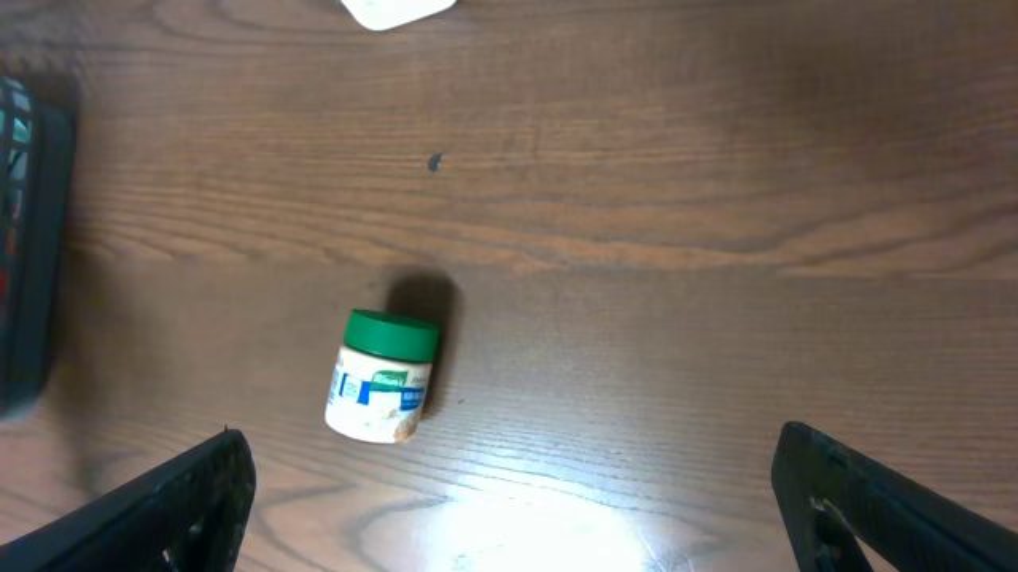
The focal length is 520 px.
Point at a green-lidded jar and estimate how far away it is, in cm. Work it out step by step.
Pixel: (390, 340)
Edges: (336, 366), (426, 389)
Size in pixels = √((426 − 336)² + (389 − 366)²) = 93 px
Real size ≈ 6.3 cm
Depth = focal length × real size ÷ size in pixels = 520 × 6.3 ÷ 93 = 35.2 cm
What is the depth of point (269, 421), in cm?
44.4
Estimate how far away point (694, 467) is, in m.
0.348
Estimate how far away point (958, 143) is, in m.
0.319
